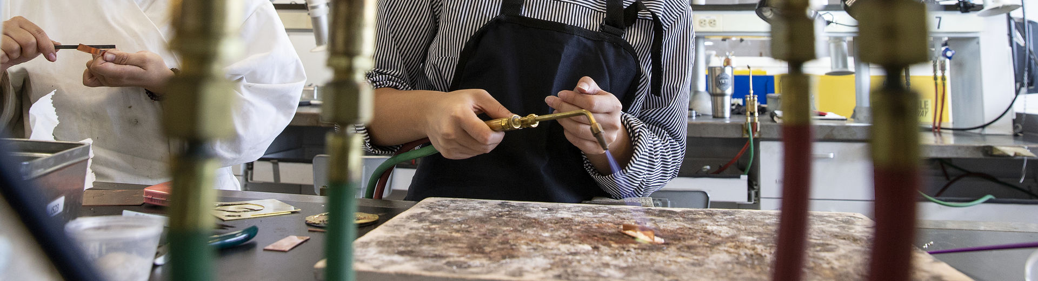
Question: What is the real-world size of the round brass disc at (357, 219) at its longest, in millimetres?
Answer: The length of the round brass disc at (357, 219) is about 84 millimetres.

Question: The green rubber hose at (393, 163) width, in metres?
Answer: The real width of the green rubber hose at (393, 163) is roughly 0.013 metres.

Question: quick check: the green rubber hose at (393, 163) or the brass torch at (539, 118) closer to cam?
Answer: The green rubber hose at (393, 163) and the brass torch at (539, 118) differ in depth, and the closer of them is the brass torch.

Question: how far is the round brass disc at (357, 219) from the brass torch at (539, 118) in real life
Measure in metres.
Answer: As the crow flies, the brass torch at (539, 118) to the round brass disc at (357, 219) is 0.242 metres.

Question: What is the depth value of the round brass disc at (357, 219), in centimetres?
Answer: The camera sees the round brass disc at (357, 219) at a depth of 80.7 centimetres.

